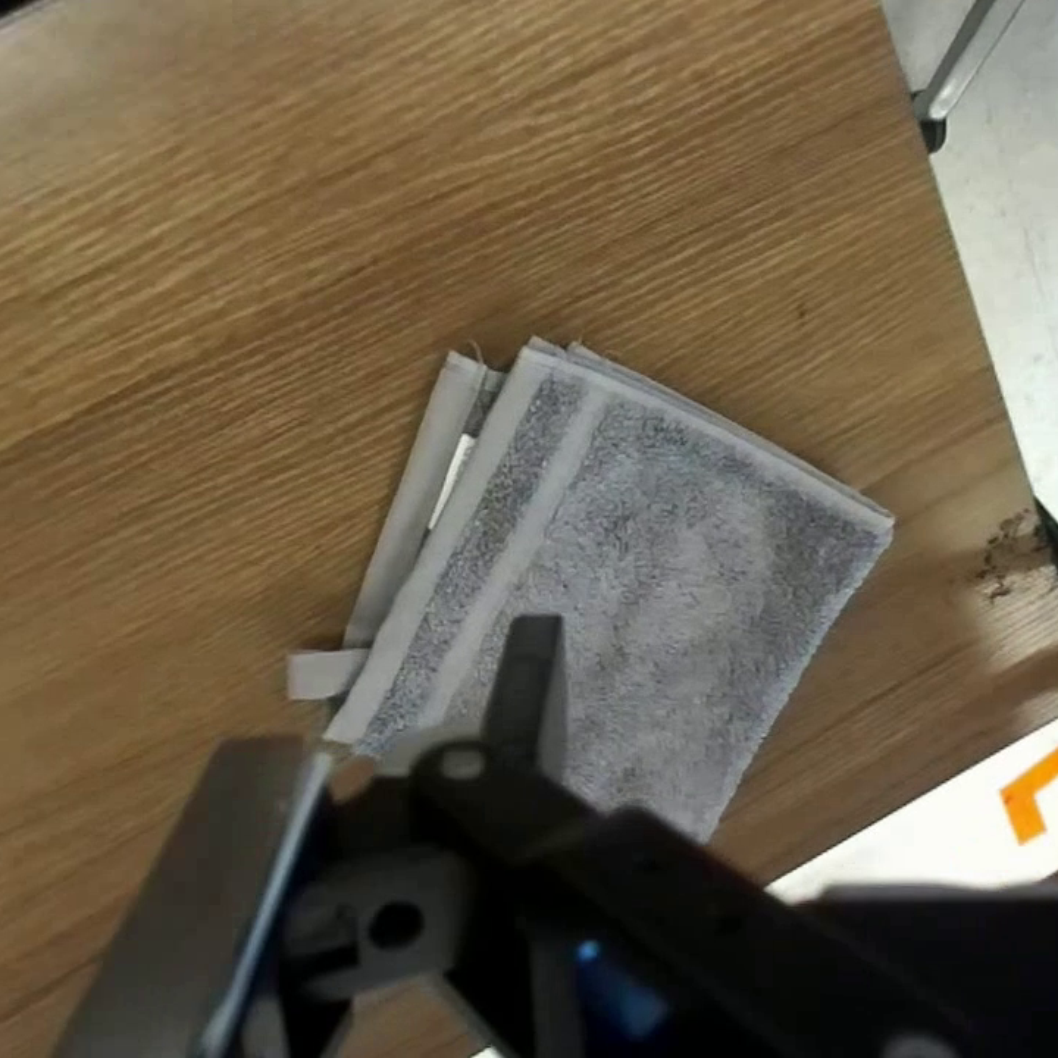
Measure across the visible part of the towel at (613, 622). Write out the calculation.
Physical span ≈ 15.5 cm
Endpoints: (434, 530), (780, 708)
Span in the image = sqrt((780 - 434)^2 + (708 - 530)^2) = 389 px
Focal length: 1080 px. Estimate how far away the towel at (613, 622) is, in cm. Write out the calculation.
Distance from the camera = focal length * physical span / span in the image = 1080 * 15.5 / 389 = 43.0 cm
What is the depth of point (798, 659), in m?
0.43
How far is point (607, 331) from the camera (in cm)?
40.5
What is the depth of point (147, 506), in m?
0.39
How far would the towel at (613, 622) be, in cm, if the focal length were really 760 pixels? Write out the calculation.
Distance from the camera = focal length * physical span / span in the image = 760 * 15.5 / 389 = 30.3 cm
